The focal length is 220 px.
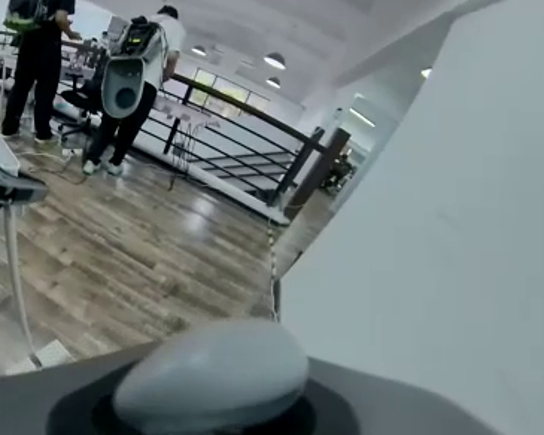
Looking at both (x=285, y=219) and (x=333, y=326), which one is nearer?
(x=333, y=326)

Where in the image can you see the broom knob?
(209, 376)

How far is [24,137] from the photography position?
1.26 metres

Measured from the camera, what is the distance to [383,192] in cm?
107.9

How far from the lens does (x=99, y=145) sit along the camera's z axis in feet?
4.88

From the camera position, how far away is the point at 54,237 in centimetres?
85.0

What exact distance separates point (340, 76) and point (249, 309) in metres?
3.48

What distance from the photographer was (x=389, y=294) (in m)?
0.74

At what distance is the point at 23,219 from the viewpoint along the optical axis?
2.546 ft

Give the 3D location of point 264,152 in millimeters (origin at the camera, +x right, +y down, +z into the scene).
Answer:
(-71, -760, 2630)

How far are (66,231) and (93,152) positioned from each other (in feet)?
2.97

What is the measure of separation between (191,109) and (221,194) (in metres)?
1.04

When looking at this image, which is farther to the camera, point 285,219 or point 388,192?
point 285,219

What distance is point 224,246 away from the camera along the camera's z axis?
5.672 feet

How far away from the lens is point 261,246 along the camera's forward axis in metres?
2.06

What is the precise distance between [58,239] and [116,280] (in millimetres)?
433

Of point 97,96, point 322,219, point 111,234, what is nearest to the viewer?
point 111,234

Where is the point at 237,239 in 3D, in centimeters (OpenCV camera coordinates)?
(-29.2, 18.8, 193.4)
